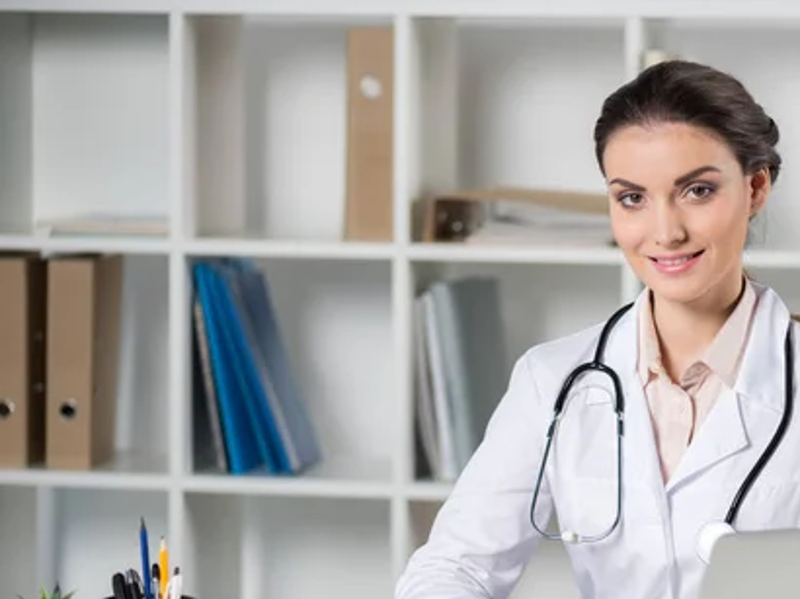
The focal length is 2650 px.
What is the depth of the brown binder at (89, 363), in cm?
379.0
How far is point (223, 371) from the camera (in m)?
3.769
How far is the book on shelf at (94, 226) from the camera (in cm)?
382.5
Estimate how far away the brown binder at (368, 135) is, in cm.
372.6
